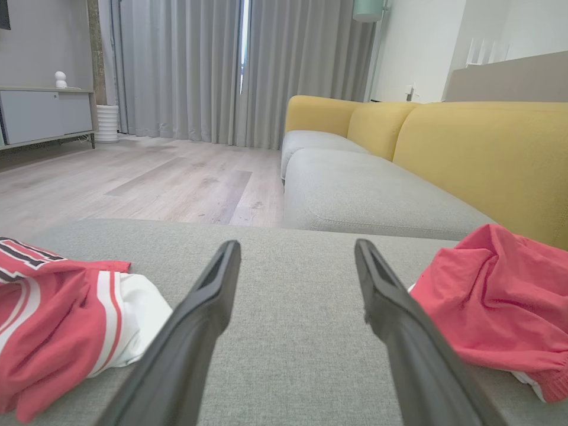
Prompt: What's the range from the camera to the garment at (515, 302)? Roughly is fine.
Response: 9 in

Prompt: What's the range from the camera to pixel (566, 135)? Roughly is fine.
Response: 26 in

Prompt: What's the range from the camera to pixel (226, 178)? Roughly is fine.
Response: 85 in

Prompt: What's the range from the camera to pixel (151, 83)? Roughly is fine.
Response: 137 in

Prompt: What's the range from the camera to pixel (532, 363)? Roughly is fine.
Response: 8 in

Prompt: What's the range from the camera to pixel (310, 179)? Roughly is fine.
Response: 38 in

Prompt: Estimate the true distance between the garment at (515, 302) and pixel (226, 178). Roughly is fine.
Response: 81 in

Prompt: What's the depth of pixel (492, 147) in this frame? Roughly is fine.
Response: 35 in

